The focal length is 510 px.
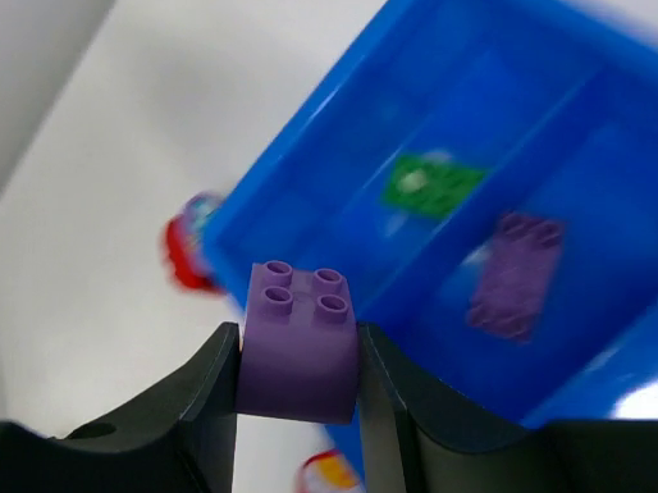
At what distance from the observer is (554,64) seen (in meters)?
0.240

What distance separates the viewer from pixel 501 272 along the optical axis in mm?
251

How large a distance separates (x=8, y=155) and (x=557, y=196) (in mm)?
648

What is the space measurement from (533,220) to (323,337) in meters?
0.160

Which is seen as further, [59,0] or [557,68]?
[59,0]

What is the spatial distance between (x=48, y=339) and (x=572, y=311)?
43.9 cm

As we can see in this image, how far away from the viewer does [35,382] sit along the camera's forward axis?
454mm

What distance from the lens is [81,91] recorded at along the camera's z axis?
0.516 m

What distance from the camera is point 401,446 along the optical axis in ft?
0.253

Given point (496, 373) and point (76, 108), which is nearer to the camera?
point (496, 373)

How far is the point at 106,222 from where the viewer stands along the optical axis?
0.450 meters

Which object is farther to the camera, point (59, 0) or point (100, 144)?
point (59, 0)

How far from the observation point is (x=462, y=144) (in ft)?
0.978

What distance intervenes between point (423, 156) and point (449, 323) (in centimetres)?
10.1

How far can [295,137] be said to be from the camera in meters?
0.260

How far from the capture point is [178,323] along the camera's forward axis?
1.249ft

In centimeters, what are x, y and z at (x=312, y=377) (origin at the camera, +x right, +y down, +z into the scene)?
(-0.4, 3.3, 12.5)

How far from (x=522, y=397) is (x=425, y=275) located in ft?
0.253

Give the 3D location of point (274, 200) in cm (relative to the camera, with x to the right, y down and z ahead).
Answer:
(-3.0, -2.5, 28.0)

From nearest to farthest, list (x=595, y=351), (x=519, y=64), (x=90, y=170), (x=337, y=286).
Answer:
(x=337, y=286), (x=595, y=351), (x=519, y=64), (x=90, y=170)

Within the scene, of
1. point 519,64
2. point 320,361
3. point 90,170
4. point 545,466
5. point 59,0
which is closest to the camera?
point 545,466

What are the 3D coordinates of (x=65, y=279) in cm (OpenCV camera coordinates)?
(-24.8, 3.1, 46.2)
